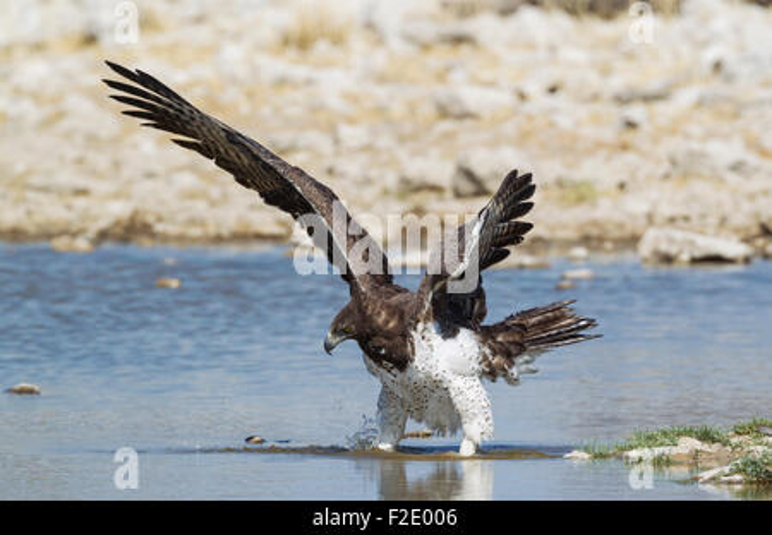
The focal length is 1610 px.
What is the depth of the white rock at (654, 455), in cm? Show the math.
Edges: (623, 457), (678, 452)
Actual size ≈ 27.9 cm
Size in pixels = √((678 - 623)² + (457 - 452)²) = 55 px
Distance from the camera = focal length × actual size / size in pixels = 1610 × 27.9 / 55 = 816.7 cm
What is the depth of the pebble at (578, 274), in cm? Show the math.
Edges: (562, 275), (594, 273)
Actual size ≈ 30.6 cm
Size in pixels = √((594 - 562)² + (275 - 273)²) = 32 px
Distance from the camera = focal length × actual size / size in pixels = 1610 × 30.6 / 32 = 1539.6 cm
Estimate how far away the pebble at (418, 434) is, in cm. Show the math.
Edges: (405, 434), (433, 434)
Actual size ≈ 16.9 cm
Size in pixels = 433 - 405 = 28 px
Distance from the camera = focal length × actual size / size in pixels = 1610 × 16.9 / 28 = 971.7 cm
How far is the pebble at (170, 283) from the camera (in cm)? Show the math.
Edges: (155, 281), (181, 283)
Actual size ≈ 24.8 cm
Size in pixels = √((181 - 155)² + (283 - 281)²) = 26 px
Distance from the camera = focal length × actual size / size in pixels = 1610 × 24.8 / 26 = 1535.7 cm
